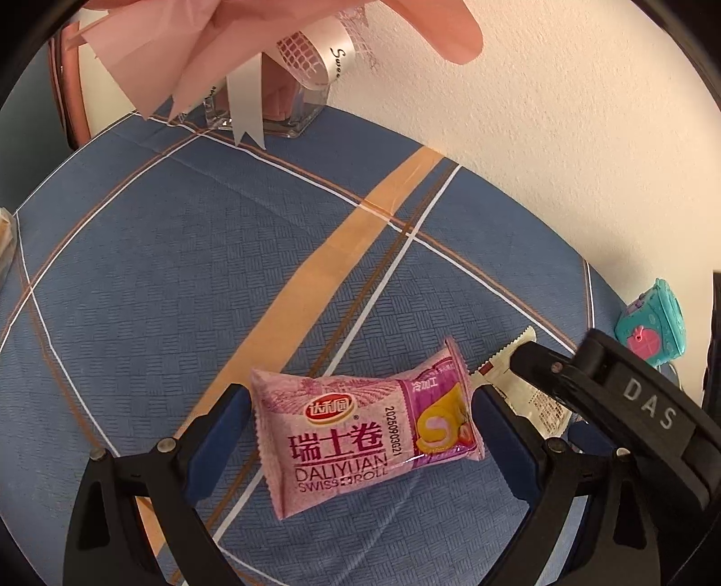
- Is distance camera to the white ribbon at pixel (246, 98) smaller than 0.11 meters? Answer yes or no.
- no
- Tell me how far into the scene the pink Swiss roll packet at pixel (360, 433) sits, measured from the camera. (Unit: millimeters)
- 95 millimeters
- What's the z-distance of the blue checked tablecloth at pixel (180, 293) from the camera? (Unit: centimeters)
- 13.6 centimeters
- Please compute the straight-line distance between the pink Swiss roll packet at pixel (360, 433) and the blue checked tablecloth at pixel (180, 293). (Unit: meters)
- 0.125 meters
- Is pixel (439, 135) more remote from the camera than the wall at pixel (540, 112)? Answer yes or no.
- yes
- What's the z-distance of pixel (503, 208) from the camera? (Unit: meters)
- 0.246 meters
